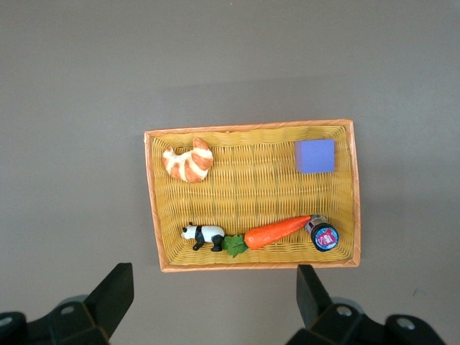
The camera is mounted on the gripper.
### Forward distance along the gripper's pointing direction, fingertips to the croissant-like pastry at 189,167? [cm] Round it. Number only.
39

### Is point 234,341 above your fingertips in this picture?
No.

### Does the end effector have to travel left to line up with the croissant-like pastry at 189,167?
Yes.

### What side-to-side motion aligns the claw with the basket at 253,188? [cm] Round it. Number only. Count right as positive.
5

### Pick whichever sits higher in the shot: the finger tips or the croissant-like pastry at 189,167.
The croissant-like pastry at 189,167.

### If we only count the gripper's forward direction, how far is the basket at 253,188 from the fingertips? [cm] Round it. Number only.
43

